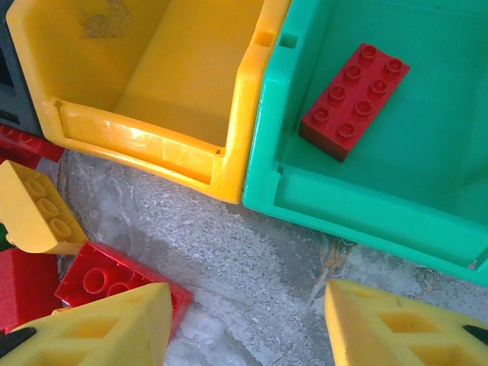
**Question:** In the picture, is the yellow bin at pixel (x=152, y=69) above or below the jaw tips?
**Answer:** The yellow bin at pixel (x=152, y=69) appears above the jaw tips in the picture.

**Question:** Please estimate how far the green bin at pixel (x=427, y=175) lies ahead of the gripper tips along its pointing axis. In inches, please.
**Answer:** Around 3.3 in forward.

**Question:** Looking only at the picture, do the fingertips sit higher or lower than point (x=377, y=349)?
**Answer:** The fingertips are higher in the picture.

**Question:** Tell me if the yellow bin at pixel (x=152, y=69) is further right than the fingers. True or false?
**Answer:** false

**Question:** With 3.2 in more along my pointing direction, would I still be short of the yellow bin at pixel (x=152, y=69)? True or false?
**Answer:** true

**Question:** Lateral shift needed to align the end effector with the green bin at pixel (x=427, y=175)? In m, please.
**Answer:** About 0.103 m to the right.

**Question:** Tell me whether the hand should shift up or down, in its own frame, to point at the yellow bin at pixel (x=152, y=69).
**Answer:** You'd move up.

